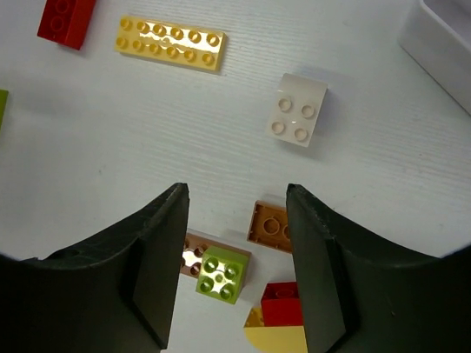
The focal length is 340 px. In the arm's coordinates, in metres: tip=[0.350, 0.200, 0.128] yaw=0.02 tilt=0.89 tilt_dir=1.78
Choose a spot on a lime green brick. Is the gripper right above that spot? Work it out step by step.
Lime green brick: pixel (224, 266)
Where the gripper would land: (274, 172)
Error right in the picture ≈ -0.033 m
Error up in the picture ≈ -0.068 m
Picture right, in the arm's axes = (cos(yaw), sin(yaw)) = (cos(0.02), sin(0.02)) = (1.000, 0.020)
Picture up, in the arm's axes = (-sin(yaw), cos(yaw)) = (-0.020, 1.000)
Move = error right · picture right + error up · picture up = -0.033 · (1.000, 0.020) + (-0.068) · (-0.020, 1.000) = (-0.032, -0.069) m
Goal = tip + move = (0.350, 0.200) + (-0.032, -0.069) = (0.318, 0.131) m
Distance to move = √((-0.032)² + (-0.069)²) = 0.076 m
Lined up (within 0.02 m)? 0.076 ≥ 0.02, so no
